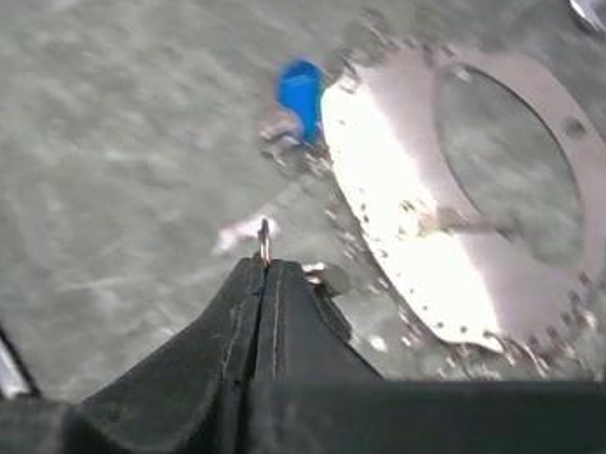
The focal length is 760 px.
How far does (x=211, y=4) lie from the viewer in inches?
16.67

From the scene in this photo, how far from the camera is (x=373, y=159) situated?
365 millimetres

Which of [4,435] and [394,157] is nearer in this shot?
[4,435]

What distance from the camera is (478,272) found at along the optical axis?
334 millimetres

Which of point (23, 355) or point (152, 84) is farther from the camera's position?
point (152, 84)

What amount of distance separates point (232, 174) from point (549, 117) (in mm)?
157

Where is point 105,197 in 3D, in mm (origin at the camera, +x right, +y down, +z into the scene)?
(-102, -16, 389)

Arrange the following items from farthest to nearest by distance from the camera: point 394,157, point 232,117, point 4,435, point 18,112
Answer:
point 18,112, point 232,117, point 394,157, point 4,435

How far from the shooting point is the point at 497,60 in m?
0.375

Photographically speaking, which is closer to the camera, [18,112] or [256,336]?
[256,336]

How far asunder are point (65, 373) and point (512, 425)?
1.151 ft

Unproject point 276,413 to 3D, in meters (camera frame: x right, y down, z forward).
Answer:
(-0.001, 0.008, 0.034)

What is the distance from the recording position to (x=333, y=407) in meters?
0.034

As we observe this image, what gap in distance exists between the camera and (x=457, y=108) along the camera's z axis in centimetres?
37.0

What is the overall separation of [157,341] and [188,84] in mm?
141

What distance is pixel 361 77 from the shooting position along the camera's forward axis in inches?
15.17

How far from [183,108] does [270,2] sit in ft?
0.259

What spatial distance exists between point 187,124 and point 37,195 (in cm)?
8.8

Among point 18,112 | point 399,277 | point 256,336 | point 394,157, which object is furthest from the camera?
point 18,112

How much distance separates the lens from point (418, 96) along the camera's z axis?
37.5 centimetres

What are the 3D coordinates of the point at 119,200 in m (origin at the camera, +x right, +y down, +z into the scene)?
(-0.094, -0.014, 0.387)

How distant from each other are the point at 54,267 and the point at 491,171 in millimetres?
219

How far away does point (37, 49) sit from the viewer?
437 mm
